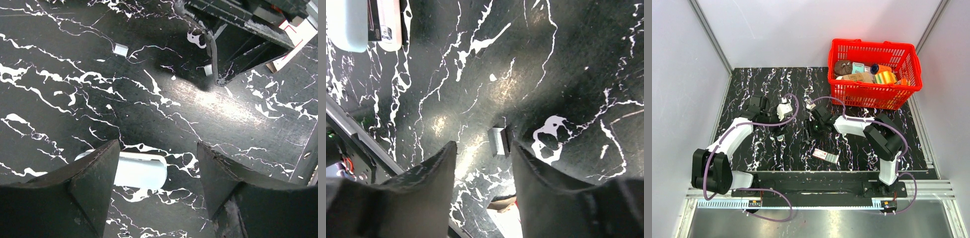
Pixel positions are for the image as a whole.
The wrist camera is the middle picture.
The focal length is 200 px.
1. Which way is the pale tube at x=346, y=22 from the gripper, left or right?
left
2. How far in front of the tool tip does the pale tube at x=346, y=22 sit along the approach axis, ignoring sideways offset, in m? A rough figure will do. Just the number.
0.07
